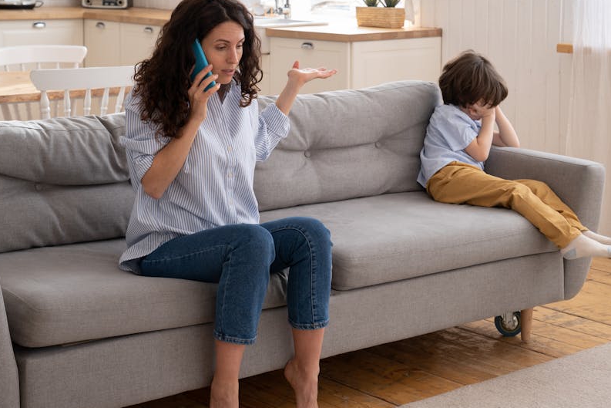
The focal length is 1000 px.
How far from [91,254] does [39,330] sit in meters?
0.46

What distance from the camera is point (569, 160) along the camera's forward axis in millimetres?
3149

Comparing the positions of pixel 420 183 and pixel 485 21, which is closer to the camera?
pixel 420 183

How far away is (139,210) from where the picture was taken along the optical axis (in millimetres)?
2457

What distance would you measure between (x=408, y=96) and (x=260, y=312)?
1.32 m

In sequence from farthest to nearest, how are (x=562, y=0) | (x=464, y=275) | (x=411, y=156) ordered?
1. (x=562, y=0)
2. (x=411, y=156)
3. (x=464, y=275)

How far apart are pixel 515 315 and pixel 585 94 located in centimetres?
148

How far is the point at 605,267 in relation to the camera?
13.5 feet

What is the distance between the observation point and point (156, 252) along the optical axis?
2.40 meters

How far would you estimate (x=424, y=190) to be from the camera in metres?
3.41

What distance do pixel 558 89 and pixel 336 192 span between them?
174 cm

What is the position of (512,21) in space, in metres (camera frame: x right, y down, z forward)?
(0.96, -0.84, 4.64)

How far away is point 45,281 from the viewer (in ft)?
7.42

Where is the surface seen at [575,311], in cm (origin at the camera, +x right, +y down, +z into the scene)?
(95, 38, 352)

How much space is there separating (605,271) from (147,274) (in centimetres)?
230

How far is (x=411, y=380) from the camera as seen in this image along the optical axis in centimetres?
288

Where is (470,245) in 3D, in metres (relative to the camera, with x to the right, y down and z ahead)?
(0.46, 0.12, 2.82)

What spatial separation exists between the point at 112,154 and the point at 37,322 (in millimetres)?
739

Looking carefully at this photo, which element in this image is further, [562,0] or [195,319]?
[562,0]

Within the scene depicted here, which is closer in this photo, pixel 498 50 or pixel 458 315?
pixel 458 315

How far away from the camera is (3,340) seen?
2071mm

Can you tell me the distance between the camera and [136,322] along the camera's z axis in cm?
224

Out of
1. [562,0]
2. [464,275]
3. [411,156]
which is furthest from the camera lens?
[562,0]
